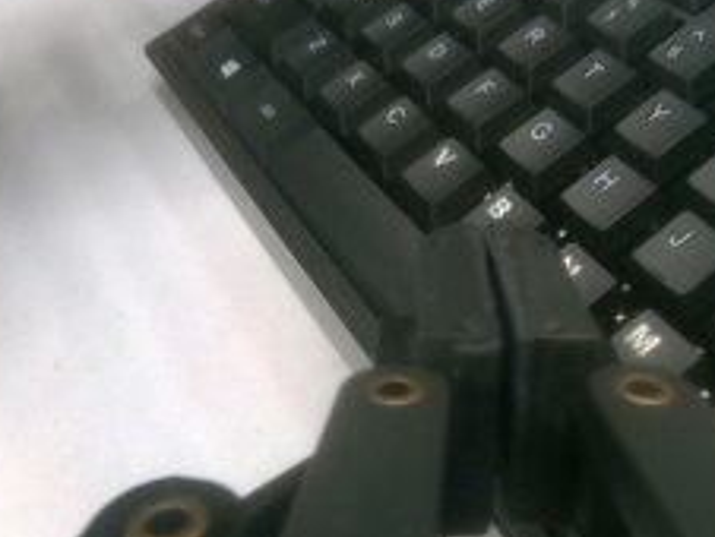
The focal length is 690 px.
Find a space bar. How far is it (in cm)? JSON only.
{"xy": [362, 229], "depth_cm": 14.4}
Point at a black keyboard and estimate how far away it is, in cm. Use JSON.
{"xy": [510, 55], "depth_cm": 15.9}
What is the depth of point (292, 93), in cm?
18.1
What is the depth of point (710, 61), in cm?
14.3
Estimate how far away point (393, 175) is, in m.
0.153
